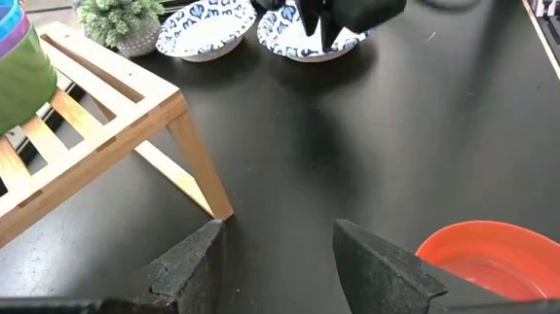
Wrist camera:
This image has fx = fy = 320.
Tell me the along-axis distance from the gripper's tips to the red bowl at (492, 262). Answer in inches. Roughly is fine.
~5 in
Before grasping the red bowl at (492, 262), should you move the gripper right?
yes
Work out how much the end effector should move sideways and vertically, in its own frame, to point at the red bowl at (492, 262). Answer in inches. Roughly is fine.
right 7 in, then down 4 in
